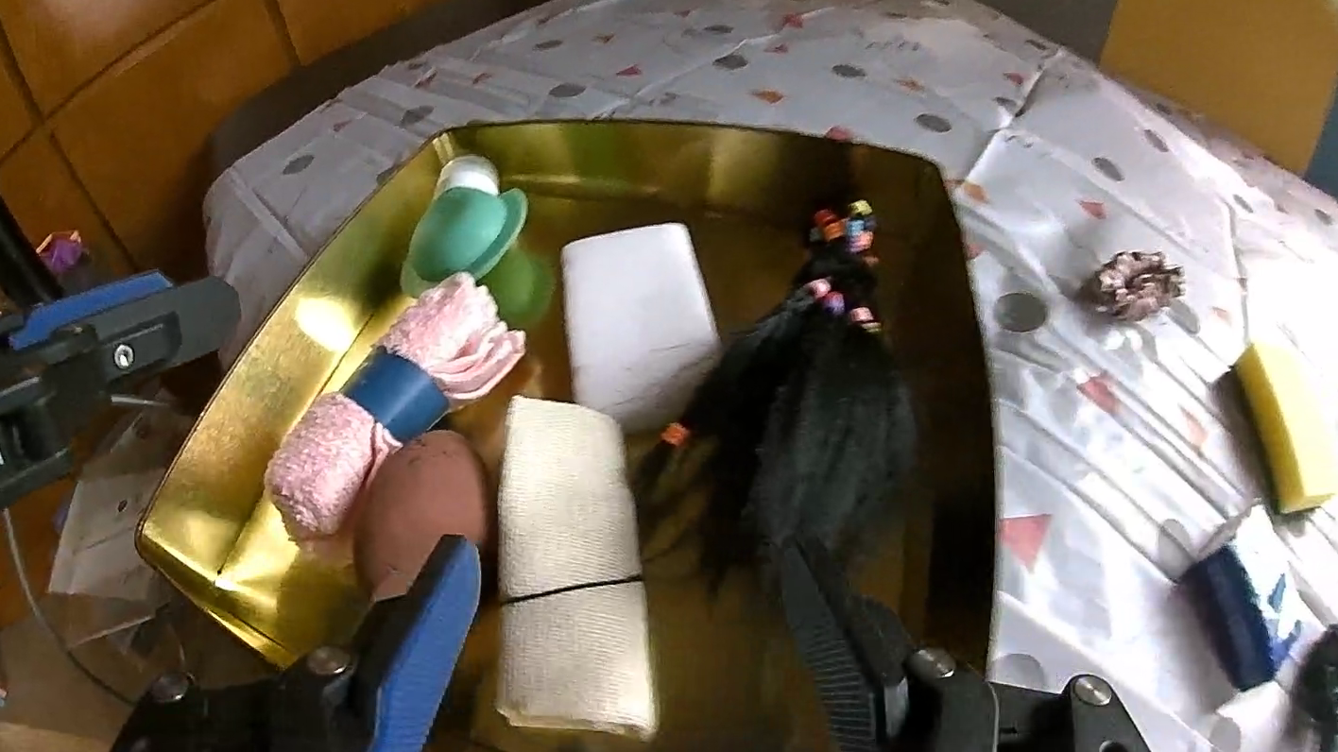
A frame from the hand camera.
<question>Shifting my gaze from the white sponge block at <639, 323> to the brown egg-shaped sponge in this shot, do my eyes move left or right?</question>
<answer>left</answer>
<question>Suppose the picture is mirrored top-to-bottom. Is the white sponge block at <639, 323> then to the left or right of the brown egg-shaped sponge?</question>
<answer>right</answer>
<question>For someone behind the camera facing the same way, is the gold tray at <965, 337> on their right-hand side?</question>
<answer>yes</answer>
